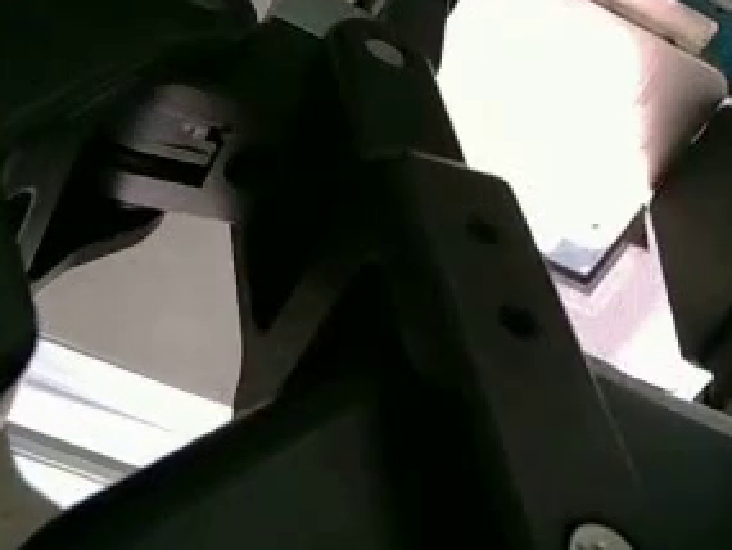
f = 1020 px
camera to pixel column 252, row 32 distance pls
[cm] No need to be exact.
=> 11 cm
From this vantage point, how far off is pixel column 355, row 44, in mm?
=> 111 mm
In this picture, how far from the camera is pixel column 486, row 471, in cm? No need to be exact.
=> 7 cm
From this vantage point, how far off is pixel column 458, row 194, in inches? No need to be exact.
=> 4 in
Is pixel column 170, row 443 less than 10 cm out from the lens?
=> no
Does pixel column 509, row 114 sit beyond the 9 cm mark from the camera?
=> yes
